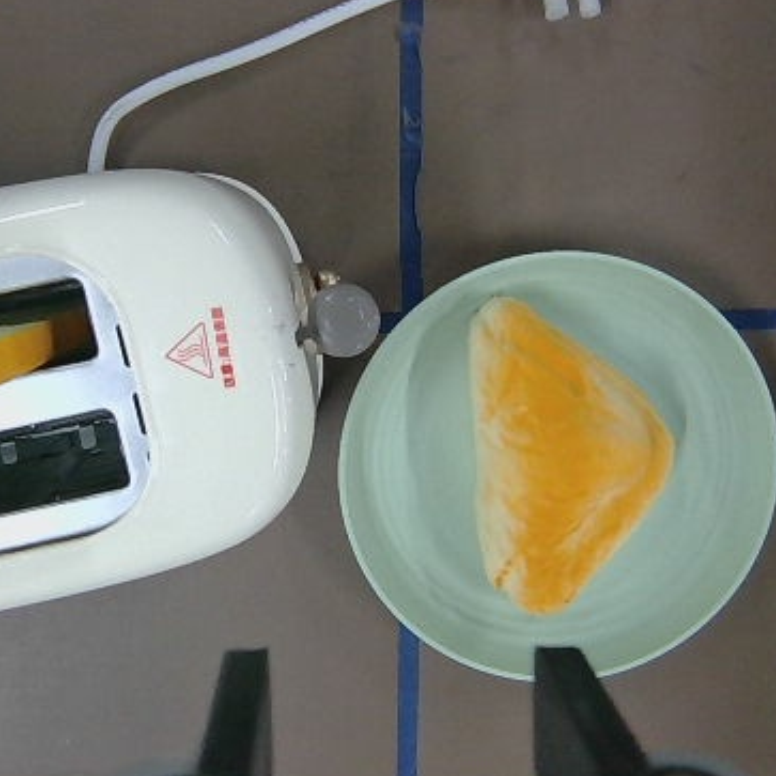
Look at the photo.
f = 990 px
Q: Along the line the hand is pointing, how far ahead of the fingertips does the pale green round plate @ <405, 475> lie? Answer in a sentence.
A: For the fingertips to be even with the pale green round plate @ <405, 475>, the arm must advance 30.1 centimetres.
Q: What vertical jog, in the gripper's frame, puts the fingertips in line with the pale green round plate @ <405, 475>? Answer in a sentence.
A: The TCP, moving up or down in the end effector's frame to center on the pale green round plate @ <405, 475>, needs to go 3.0 centimetres down.
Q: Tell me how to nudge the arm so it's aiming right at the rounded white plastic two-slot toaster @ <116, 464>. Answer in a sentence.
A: Along its own axes, the gripper should go toward the rounded white plastic two-slot toaster @ <116, 464> by 8.4 centimetres left and 0.2 centimetres up.
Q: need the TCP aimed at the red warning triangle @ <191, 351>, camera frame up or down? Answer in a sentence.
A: Per the wrist feed, pointing the jaws at the red warning triangle @ <191, 351> needs a move up.
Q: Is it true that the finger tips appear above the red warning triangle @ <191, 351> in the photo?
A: No.
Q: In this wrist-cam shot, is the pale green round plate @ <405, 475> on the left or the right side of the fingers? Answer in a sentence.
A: To grasp the pale green round plate @ <405, 475>, the jaws have to slide right.
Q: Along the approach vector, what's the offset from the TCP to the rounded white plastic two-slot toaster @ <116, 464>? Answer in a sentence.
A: Along the tool axis, the rounded white plastic two-slot toaster @ <116, 464> sits beyond the tool tip by 17.8 centimetres.
